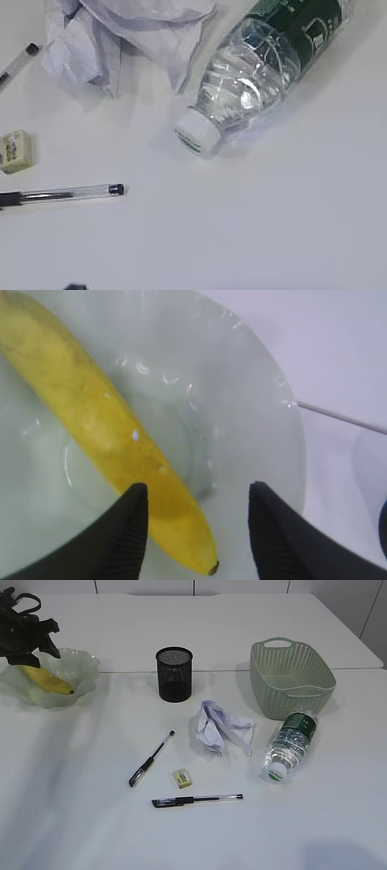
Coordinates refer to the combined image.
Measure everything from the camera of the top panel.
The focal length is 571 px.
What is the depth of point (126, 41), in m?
0.513
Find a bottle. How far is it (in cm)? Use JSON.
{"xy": [263, 56], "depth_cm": 40.0}
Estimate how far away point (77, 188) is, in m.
0.440
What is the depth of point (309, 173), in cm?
40.0
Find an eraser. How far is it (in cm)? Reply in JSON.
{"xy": [13, 150], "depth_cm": 46.1}
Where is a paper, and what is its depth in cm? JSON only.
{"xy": [119, 27], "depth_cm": 46.3}
